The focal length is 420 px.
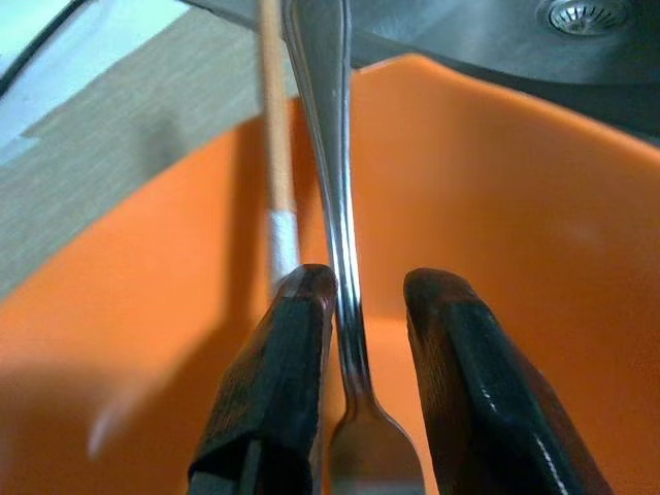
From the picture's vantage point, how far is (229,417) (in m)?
0.061

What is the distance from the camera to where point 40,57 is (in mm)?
313

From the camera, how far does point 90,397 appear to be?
11.2 cm

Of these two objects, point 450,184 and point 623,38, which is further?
point 623,38

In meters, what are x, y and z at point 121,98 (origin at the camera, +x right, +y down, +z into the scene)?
(-0.138, -0.098, 0.264)

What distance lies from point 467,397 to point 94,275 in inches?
4.03

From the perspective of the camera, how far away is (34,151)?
25.4 cm

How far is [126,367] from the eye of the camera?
0.117 m

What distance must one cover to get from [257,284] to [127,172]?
14.3cm

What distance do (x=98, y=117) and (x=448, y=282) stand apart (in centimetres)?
25.9

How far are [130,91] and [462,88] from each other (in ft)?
0.769

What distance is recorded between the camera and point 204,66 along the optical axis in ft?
0.860

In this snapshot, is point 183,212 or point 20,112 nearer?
point 183,212

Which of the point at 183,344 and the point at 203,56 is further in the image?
the point at 203,56

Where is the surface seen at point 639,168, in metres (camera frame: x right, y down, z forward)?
(0.069, -0.019, 0.094)

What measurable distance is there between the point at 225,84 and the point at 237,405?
0.755 ft

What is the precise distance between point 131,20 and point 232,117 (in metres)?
0.165

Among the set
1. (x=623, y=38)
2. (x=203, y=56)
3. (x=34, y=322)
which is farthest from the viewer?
(x=623, y=38)

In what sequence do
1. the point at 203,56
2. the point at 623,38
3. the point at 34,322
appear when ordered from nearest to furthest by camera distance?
the point at 34,322, the point at 203,56, the point at 623,38

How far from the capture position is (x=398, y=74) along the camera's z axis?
4.58 inches

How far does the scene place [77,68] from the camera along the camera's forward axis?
0.964 feet

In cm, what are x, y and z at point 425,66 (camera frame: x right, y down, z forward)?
(2.5, -5.1, 11.4)

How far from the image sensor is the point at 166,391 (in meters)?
0.121
